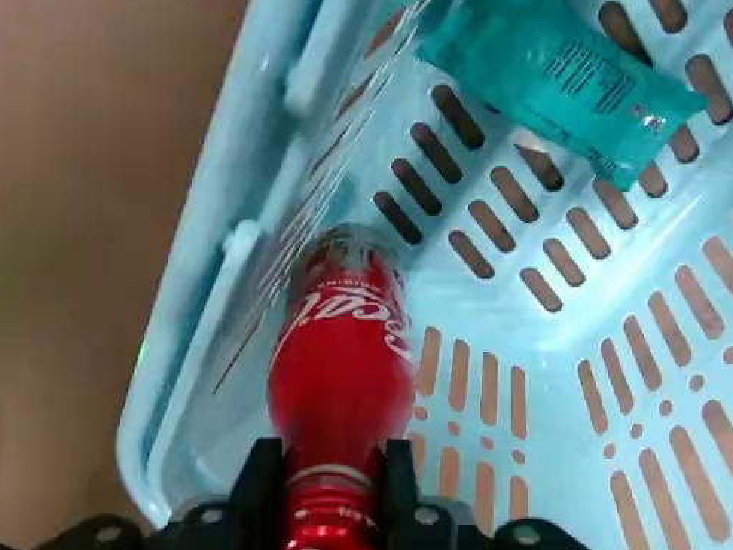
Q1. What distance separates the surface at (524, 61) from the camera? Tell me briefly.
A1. The estimated depth of the surface at (524, 61) from the camera is 25.8 centimeters.

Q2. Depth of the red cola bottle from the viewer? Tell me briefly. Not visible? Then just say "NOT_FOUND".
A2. Measured from the camera, the red cola bottle is 16.8 centimeters away.

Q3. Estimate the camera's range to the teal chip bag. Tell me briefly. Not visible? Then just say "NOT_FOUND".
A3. In this image, the depth of the teal chip bag is roughly 25.5 centimeters.

